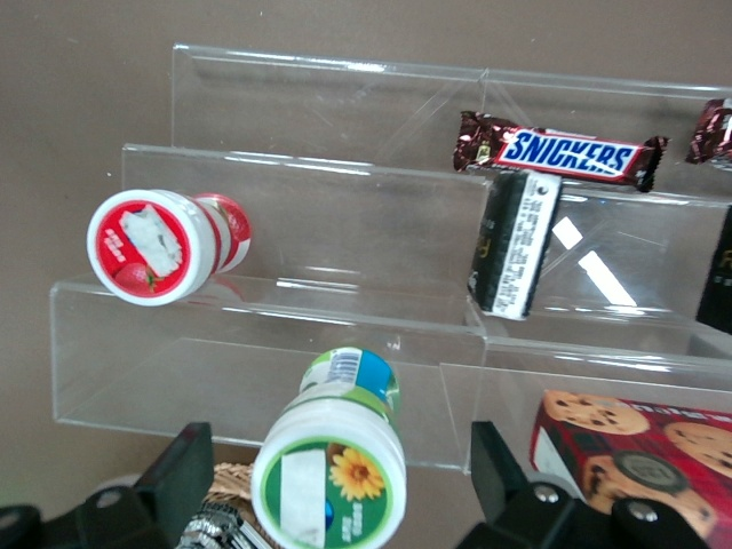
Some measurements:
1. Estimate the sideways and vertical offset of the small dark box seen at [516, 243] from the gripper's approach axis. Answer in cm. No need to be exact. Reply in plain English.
The alignment correction needed for the small dark box seen at [516, 243] in the gripper frame is 8 cm to the right and 6 cm up.
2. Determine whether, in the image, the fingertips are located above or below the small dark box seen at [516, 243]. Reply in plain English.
In the image, the fingertips are below the small dark box seen at [516, 243].
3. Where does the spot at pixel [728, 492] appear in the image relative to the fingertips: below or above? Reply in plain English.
The spot at pixel [728, 492] appears below the fingertips in the image.
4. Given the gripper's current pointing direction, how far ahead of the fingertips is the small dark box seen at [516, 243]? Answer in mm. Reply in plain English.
The gripper's remaining advance to be level with the small dark box seen at [516, 243] is 76 mm.
